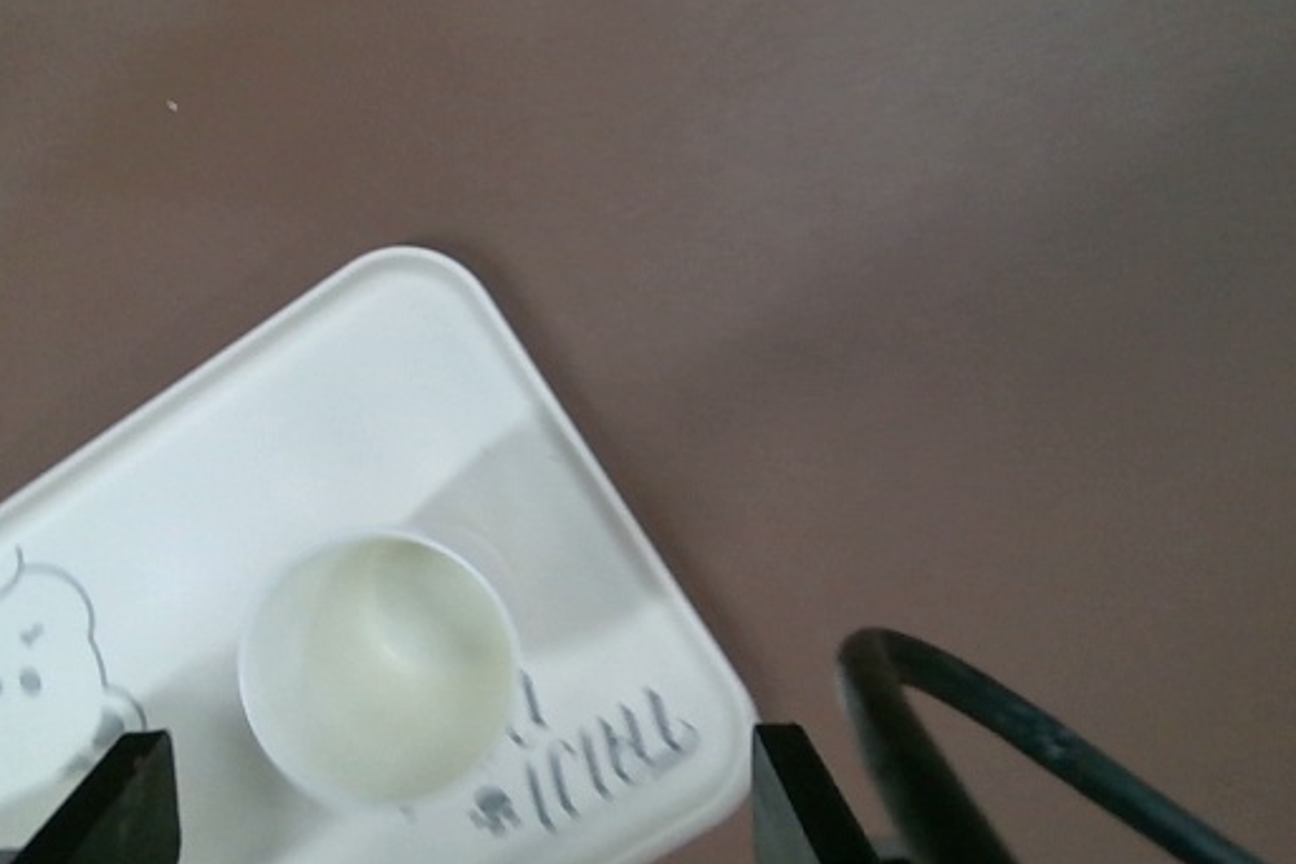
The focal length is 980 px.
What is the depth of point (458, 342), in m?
0.339
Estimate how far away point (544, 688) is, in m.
0.337
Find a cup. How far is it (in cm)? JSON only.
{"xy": [377, 645], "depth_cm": 33.6}
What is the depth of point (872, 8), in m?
0.324
